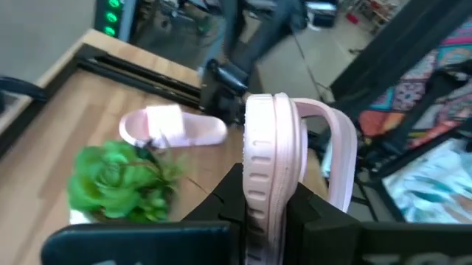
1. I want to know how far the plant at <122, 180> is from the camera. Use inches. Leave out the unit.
11.2
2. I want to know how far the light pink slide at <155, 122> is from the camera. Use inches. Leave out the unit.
20.3
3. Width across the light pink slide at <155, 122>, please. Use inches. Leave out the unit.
3.7
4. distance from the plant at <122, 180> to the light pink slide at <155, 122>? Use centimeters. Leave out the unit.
25.0
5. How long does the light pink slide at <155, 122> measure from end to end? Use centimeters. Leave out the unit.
25.3
